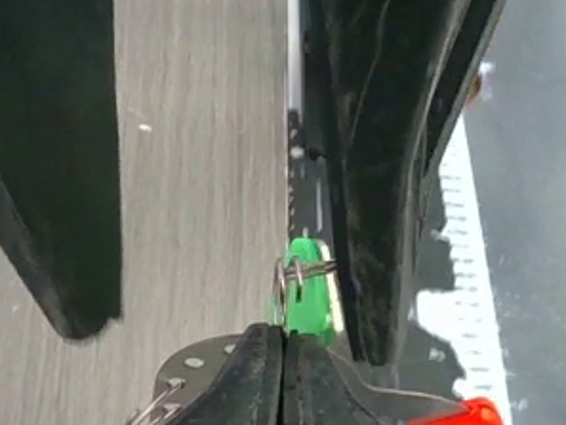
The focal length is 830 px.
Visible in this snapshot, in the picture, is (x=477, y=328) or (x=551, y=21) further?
(x=551, y=21)

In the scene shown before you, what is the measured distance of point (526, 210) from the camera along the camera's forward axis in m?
0.561

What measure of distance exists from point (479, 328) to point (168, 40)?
303mm

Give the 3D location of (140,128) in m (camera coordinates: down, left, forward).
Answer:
(-0.056, 0.096, 0.558)

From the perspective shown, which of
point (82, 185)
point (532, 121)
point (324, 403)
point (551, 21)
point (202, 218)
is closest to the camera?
point (324, 403)

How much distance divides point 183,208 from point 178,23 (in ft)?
0.551

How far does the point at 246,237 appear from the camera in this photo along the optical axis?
0.520 m

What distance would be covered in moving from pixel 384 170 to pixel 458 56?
0.115 ft

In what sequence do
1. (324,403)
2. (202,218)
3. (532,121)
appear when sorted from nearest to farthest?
(324,403) < (202,218) < (532,121)

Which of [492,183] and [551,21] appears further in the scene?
[551,21]

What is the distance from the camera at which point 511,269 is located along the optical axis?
1.742 ft

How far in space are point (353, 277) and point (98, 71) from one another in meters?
0.057

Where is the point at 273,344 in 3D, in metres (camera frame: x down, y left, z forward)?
(0.021, 0.001, 0.132)

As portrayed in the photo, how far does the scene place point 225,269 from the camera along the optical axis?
1.655 feet

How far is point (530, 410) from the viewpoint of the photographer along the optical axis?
18.66 inches

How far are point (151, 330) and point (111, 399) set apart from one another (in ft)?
0.154

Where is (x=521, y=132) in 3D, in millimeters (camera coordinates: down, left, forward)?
(-58, -174, 604)

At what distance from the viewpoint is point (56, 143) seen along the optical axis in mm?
123

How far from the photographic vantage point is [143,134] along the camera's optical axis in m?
0.555

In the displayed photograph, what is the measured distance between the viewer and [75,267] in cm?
12.7

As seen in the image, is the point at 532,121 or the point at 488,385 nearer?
the point at 488,385

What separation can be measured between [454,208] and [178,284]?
0.634ft

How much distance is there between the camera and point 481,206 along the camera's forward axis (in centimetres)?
55.7
